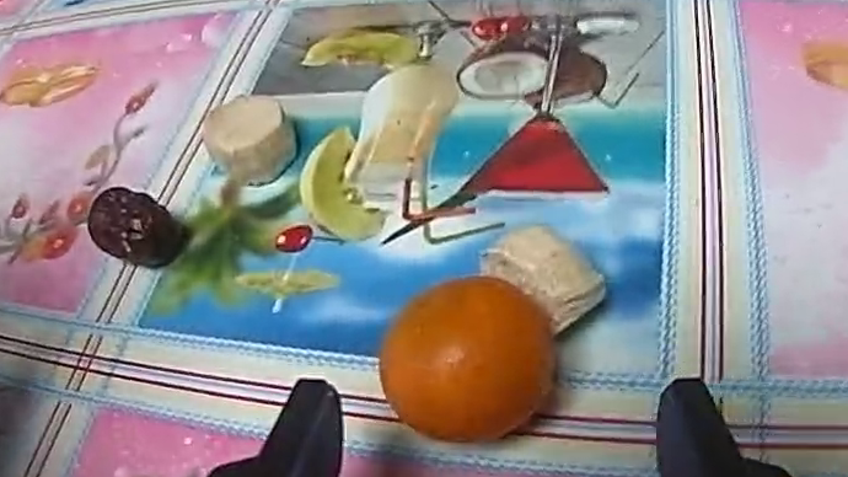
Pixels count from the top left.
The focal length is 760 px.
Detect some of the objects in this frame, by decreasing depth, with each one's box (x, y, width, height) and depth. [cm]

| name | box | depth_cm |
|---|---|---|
| beige cut food piece | [202, 96, 94, 88] | 18.9 |
| beige cut food piece | [481, 225, 125, 108] | 14.2 |
| orange fruit | [380, 277, 176, 166] | 12.5 |

